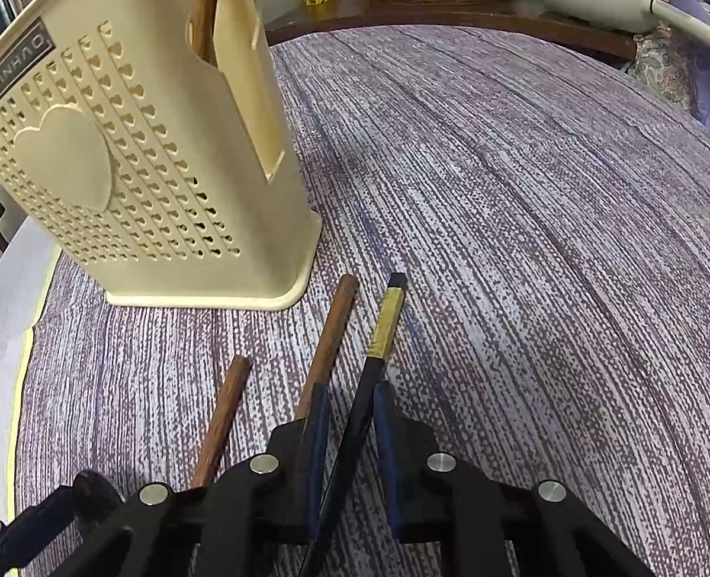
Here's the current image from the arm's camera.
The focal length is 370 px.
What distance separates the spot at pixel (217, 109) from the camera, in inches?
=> around 3.6 inches
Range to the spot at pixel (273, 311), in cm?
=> around 15.9 centimeters
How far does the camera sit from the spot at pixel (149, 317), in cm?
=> around 17.2 centimeters
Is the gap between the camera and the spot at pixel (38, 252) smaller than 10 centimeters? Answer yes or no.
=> no
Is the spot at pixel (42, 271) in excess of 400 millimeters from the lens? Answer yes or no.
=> no
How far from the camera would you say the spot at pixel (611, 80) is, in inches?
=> around 10.5 inches
